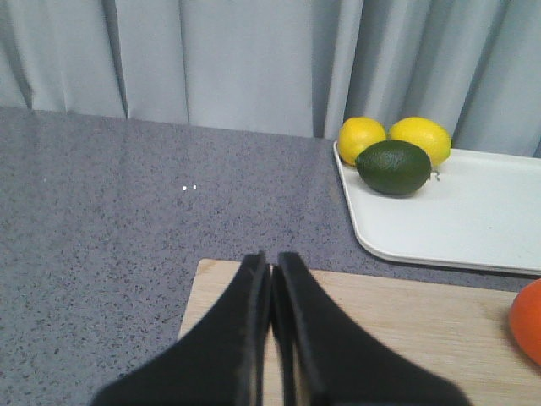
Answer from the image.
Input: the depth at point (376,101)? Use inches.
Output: 25.0
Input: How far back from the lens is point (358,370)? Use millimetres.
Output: 64
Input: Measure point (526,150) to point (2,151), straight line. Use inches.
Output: 29.2
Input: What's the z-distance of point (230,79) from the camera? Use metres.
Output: 0.602
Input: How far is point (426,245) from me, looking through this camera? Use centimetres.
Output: 42.9
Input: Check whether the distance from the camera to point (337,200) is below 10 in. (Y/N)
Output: N.
